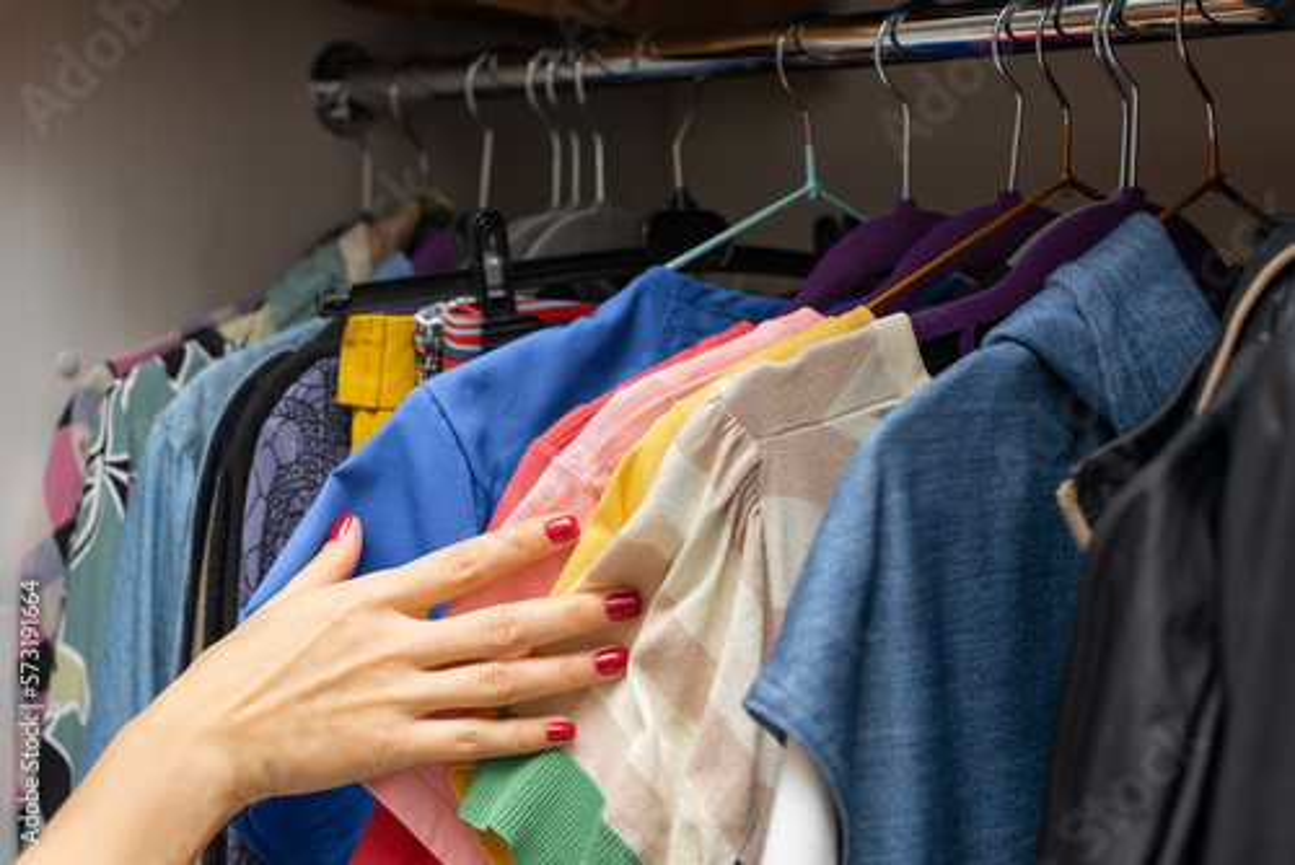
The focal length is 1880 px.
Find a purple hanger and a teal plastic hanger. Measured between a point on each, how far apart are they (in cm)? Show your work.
Purple hanger: at (1047, 262), depth ≈ 111.8 cm
Teal plastic hanger: at (786, 200), depth ≈ 130.6 cm
Gap across the image ≈ 15.4 cm
Depth gap = 130.6 - 111.8 = 18.8 cm
Straight-line distance = √(gap across the image² + depth gap²) = √(15.4² + 18.8²) = 24.3 cm
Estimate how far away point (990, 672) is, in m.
0.979
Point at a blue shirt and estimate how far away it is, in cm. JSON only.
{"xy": [498, 423], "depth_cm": 115.3}
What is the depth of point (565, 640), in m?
1.043
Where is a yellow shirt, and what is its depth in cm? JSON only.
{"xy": [661, 441], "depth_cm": 102.7}
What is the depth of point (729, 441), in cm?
100.7
